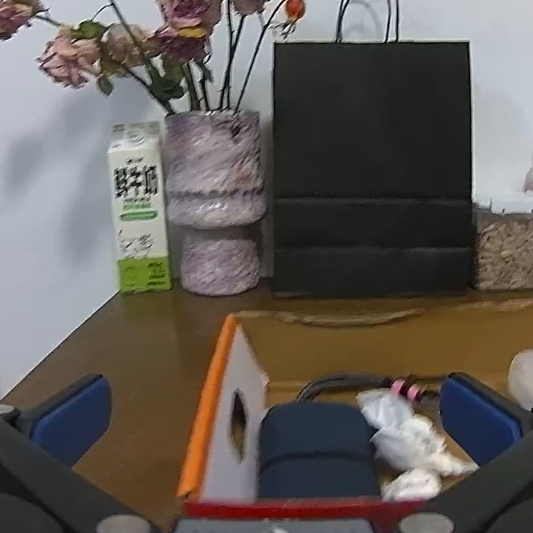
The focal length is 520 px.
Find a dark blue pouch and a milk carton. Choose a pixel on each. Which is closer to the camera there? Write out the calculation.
Dark blue pouch: at (315, 452), depth ≈ 28.8 cm
Milk carton: at (138, 208), depth ≈ 68.8 cm
Comparison: 28.8 < 68.8
Closer: dark blue pouch
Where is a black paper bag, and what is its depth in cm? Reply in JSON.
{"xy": [371, 175], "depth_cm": 63.9}
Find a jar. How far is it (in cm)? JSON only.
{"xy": [505, 247], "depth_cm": 64.4}
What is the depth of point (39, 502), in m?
0.06
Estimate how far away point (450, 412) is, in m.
0.13
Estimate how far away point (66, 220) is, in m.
0.81
